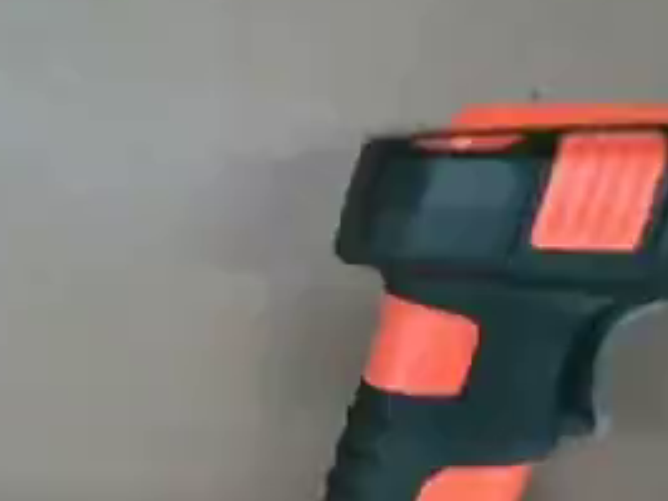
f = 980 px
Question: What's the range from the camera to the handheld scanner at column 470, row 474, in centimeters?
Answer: 20.9 centimeters

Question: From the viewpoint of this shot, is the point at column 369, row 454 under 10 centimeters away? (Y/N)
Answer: N

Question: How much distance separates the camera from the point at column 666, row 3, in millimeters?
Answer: 256 millimeters

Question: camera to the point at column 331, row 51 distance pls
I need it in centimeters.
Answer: 26.2 centimeters

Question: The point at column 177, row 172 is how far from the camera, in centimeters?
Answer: 26.6 centimeters

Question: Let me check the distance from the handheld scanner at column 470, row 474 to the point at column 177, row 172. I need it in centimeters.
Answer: 11.4 centimeters

